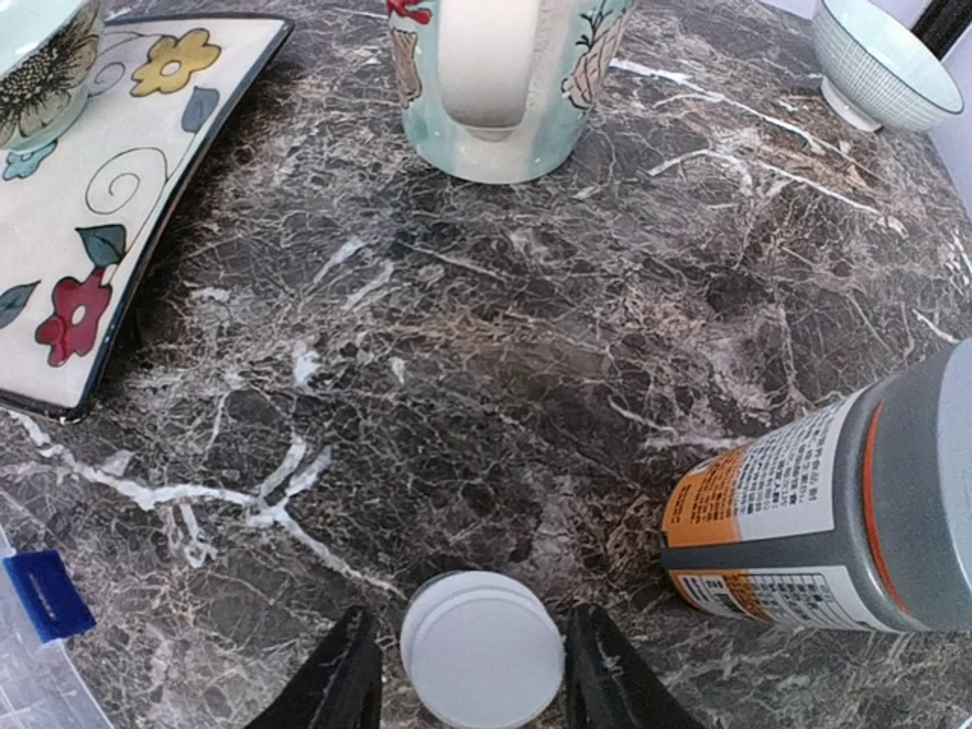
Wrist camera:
### Compared to the mug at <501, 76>, which way vertically is the orange grey-capped bottle in the image, down or up?
down

### Which horizontal direction in the frame leads the flowered tile to the mug?
right

### The orange grey-capped bottle is fixed in place; which horizontal direction should the mug be shifted to reach it?
right

### Does the bowl at <886, 79> lie to the left of the claw here? Reply YES or NO.
NO

### To reach the flowered tile, does the gripper need to move down or up in the image?
up

### In this photo, which way must the orange grey-capped bottle travel vertically to reach the bowl at <886, 79>: up or down?
up

### Is the flowered tile at a smaller or larger distance from the camera than the mug? Say closer or farther.
farther

